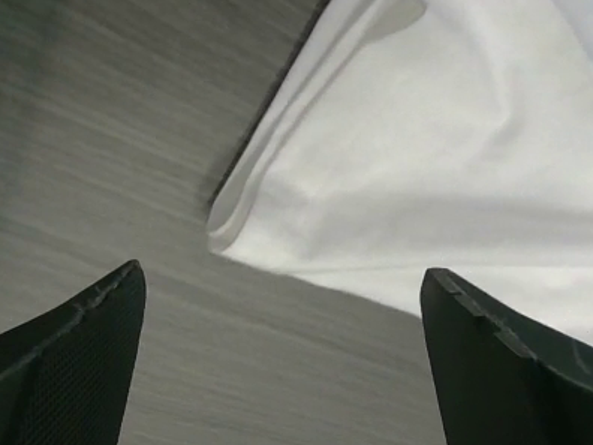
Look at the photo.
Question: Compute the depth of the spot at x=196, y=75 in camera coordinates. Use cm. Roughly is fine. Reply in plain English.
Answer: Maybe 20 centimeters.

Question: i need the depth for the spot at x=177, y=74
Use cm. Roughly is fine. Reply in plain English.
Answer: Roughly 19 centimeters from the viewpoint.

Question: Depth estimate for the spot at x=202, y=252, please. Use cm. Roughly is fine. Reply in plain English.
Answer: Somewhere near 23 centimeters.

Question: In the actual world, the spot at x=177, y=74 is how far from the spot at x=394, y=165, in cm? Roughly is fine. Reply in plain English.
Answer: It comes to 9 centimeters.

